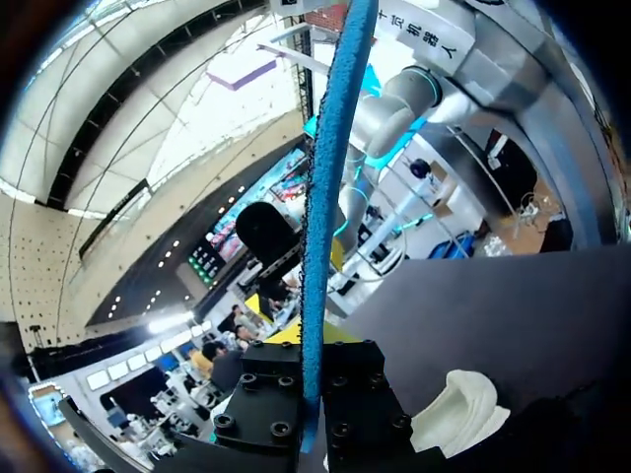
(1) Which has the lower depth value, the spot at pixel x=178, y=206 or the spot at pixel x=227, y=73?
Solution: the spot at pixel x=227, y=73
(2) Which has the lower depth value, the spot at pixel x=401, y=158 or the spot at pixel x=263, y=167?
Solution: the spot at pixel x=401, y=158
(3) Which has the lower depth value, the spot at pixel x=198, y=280 or the spot at pixel x=469, y=296?
Solution: the spot at pixel x=469, y=296
(4) How far into the scene is the spot at pixel x=408, y=171, counting from the camera?
Solution: 3.37 m
(5) how far apart the spot at pixel x=408, y=171 and the spot at pixel x=227, y=73
Solution: 3.27 m
(6) need distance the spot at pixel x=401, y=158 to the spot at pixel x=263, y=167
Solution: 4.66 m
